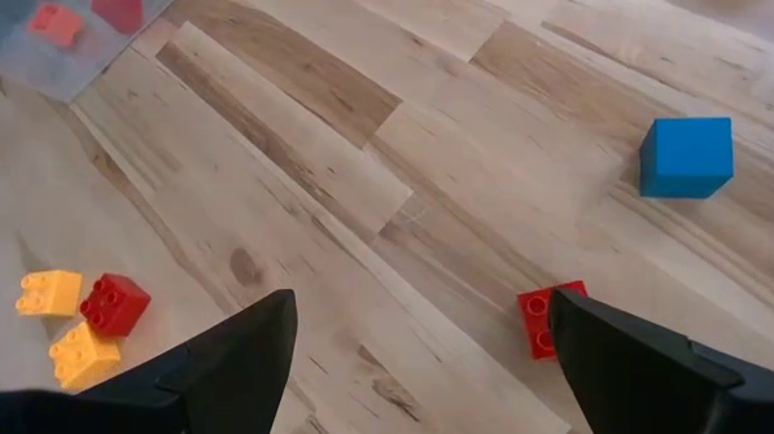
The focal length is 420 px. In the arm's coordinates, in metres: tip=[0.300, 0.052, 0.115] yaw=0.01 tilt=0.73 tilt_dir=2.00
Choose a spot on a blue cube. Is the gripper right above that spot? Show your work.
Blue cube: pixel (687, 157)
Where the gripper would land: (488, 332)
Error right in the image ≈ 0.097 m
Error up in the image ≈ 0.074 m
Image right, in the arm's axes = (cos(yaw), sin(yaw)) = (cos(0.01), sin(0.01)) = (1.000, 0.010)
Image up, in the arm's axes = (-sin(yaw), cos(yaw)) = (-0.010, 1.000)
Move = error right × image right + error up × image up = 0.097 × (1.000, 0.010) + 0.074 × (-0.010, 1.000) = (0.096, 0.075) m
Target = tip + move = (0.300, 0.052) + (0.096, 0.075) = (0.396, 0.127) m
Length of the move = √(0.096² + 0.075²) = 0.122 m
Lined up (within 0.02 m)? 0.122 ≥ 0.02, so no
